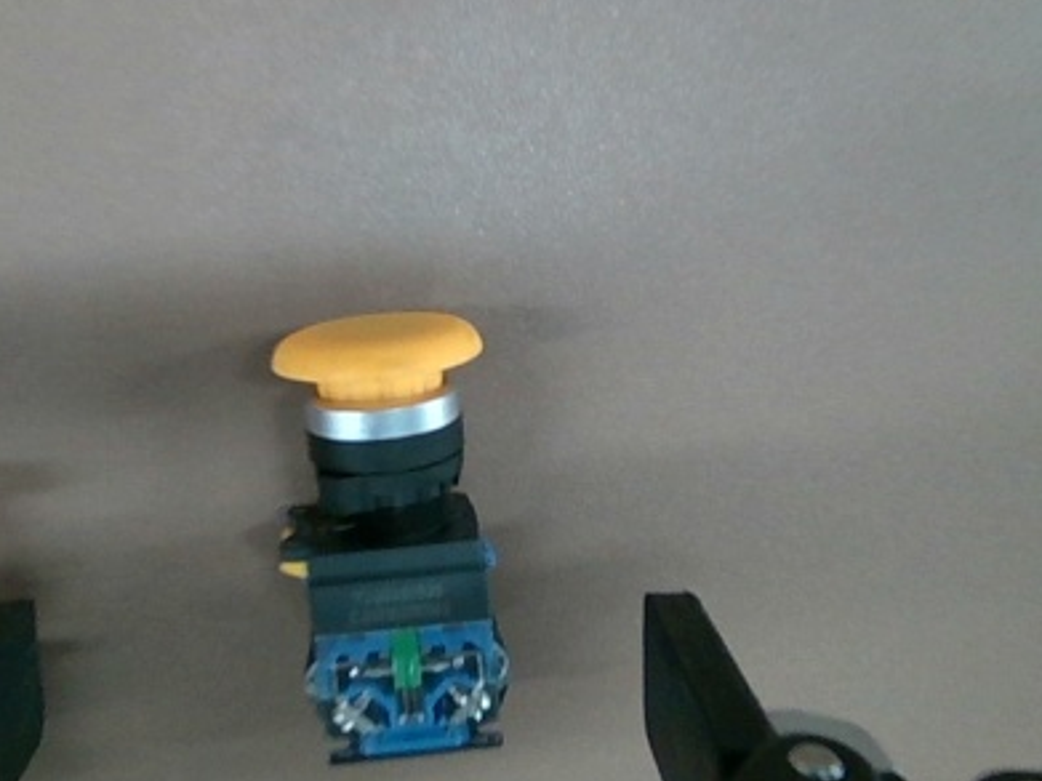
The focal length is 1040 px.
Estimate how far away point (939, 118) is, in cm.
21.6
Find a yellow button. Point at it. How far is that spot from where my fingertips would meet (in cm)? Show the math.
Where the fingertips would meet: at (340, 616), depth ≈ 16.4 cm
Yellow button: at (382, 358), depth ≈ 19.3 cm
Ahead = object depth - fingertip depth = 19.3 - 16.4 = 2.9 cm
Right of the fingertips ≈ 0.6 cm
Down from the fingertips ≈ -3.8 cm
Total distance = √(ahead² + right² + down²) = √(2.9² + 0.6² + (-3.8)²) = 4.8 cm
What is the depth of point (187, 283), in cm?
21.0
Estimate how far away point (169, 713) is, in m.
0.213
